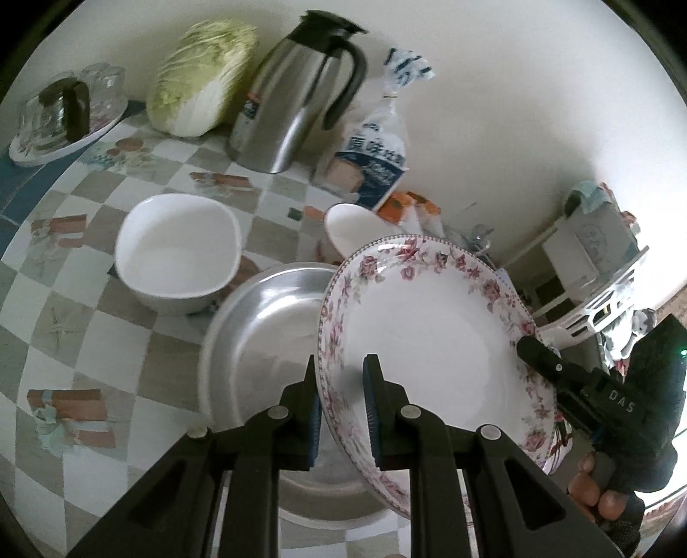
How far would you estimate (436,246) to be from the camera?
0.179 meters

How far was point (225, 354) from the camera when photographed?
0.181 meters

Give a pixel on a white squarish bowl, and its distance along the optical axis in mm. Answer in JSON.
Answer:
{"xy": [178, 251], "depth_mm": 242}

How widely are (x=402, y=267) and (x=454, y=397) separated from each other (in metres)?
0.093

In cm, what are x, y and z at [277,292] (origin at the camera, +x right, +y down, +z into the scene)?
(-5.7, -0.2, 22.7)

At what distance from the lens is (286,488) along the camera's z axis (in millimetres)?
149

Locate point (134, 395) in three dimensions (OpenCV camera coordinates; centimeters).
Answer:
(-17.3, 8.4, 15.6)

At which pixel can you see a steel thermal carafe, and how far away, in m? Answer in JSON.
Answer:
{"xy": [296, 95], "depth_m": 0.288}

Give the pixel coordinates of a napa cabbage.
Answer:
(202,77)

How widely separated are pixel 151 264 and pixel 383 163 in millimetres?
356

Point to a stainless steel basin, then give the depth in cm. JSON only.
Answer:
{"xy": [266, 326], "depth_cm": 22.1}

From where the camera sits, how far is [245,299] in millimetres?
194

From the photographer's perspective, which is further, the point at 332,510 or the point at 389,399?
the point at 332,510

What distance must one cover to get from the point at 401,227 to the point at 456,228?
200mm

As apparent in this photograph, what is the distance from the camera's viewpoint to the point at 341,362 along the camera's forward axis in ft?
0.414

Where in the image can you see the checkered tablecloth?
(107, 339)

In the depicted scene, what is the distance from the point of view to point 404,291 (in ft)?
0.562

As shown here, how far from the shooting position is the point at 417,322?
167mm

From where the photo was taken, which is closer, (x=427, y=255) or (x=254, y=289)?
(x=427, y=255)

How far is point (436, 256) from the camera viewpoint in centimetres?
18.2

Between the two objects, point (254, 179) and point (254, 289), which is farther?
point (254, 179)

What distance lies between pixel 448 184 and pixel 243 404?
598 mm
